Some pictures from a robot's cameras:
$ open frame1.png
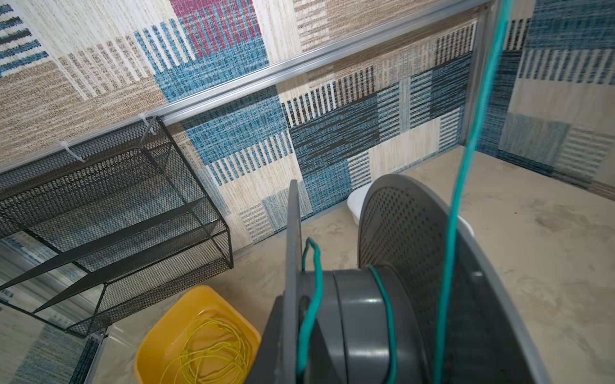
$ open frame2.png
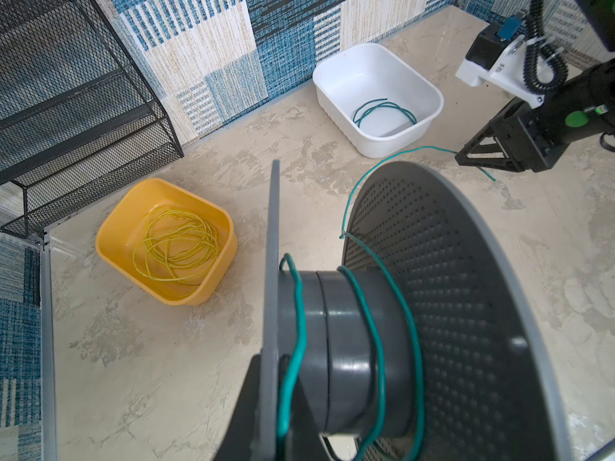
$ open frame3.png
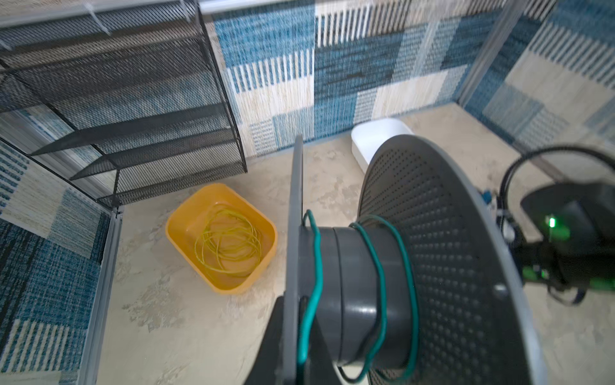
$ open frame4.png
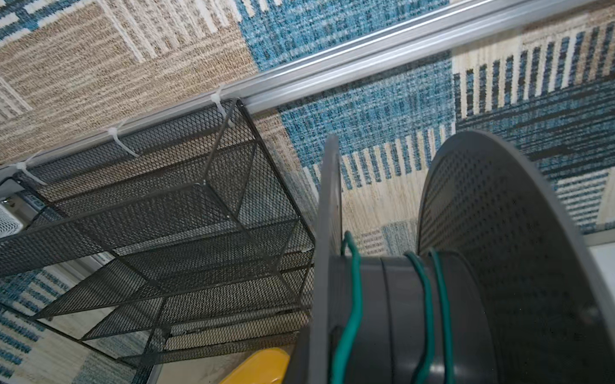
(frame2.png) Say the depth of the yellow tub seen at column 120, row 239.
about 45.7 cm

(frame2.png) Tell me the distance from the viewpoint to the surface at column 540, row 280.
about 41.2 cm

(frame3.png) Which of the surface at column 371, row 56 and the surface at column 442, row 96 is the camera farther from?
the surface at column 442, row 96

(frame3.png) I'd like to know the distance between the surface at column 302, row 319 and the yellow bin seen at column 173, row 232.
about 49.8 cm

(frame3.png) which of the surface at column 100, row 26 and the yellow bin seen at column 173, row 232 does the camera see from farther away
the yellow bin seen at column 173, row 232

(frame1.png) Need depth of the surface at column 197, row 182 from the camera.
about 47.7 cm

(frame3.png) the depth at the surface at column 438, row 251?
about 8.7 cm

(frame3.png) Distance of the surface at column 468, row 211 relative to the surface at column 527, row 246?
about 36.4 cm

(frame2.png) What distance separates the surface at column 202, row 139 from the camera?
about 58.1 cm

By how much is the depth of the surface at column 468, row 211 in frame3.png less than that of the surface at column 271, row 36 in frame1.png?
34.2 cm

